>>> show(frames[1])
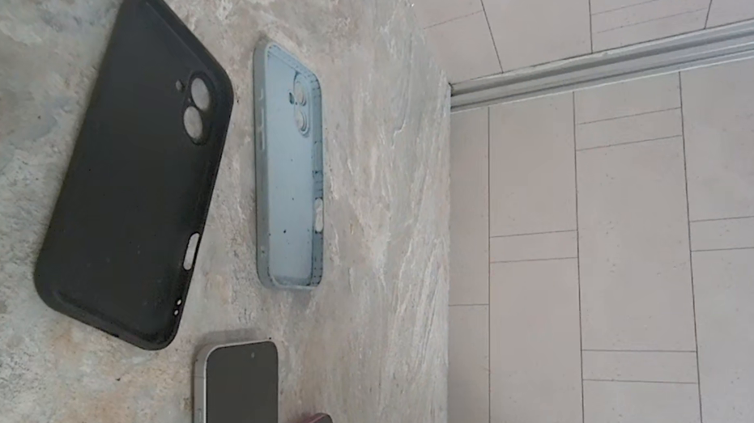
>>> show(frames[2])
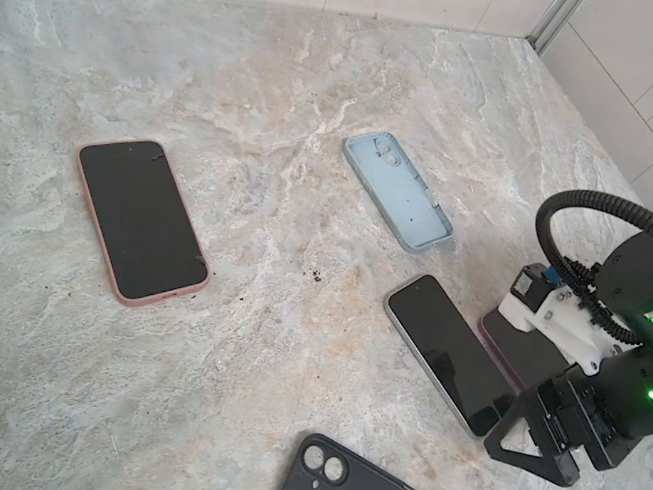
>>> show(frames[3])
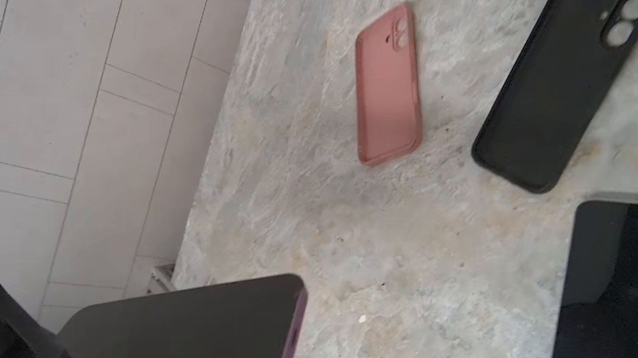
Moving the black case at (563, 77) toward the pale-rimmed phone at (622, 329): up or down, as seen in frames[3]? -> Down.
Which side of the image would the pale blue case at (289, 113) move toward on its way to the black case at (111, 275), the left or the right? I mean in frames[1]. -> Left.
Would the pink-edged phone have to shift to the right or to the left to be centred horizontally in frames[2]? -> Right.
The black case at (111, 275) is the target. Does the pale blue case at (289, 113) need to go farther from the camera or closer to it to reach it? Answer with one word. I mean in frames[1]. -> Closer.
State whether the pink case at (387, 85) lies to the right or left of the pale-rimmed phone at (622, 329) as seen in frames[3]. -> Left.
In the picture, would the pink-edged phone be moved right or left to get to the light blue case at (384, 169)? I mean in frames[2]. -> Right.
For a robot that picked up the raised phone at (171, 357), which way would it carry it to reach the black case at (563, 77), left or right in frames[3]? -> Right.
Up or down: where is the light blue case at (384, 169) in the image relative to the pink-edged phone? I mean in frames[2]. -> Up.
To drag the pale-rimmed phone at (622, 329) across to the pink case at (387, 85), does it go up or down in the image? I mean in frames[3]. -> Up.
